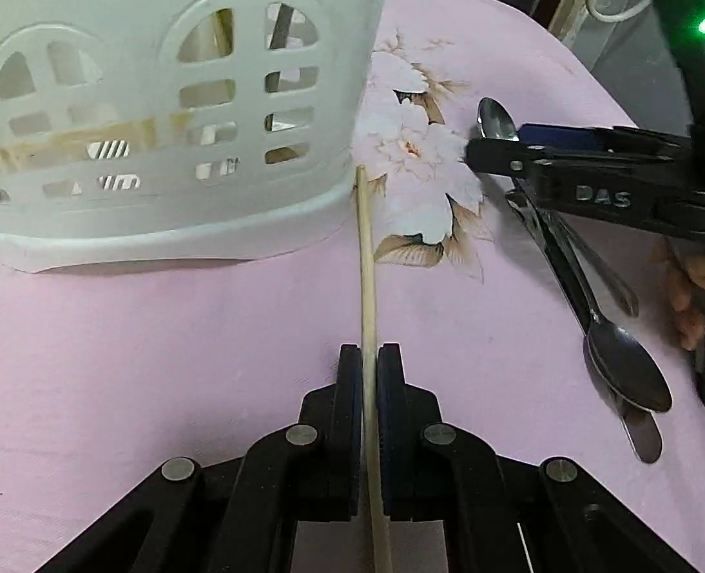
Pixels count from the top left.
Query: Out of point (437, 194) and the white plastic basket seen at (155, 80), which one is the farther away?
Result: Point (437, 194).
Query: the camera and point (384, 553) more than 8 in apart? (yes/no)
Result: No.
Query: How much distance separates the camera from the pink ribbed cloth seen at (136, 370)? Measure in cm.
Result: 12.2 cm.
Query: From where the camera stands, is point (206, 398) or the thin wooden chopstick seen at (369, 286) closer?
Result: Point (206, 398).
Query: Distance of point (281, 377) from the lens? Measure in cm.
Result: 12.6 cm.
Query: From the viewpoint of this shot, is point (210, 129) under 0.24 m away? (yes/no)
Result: Yes.
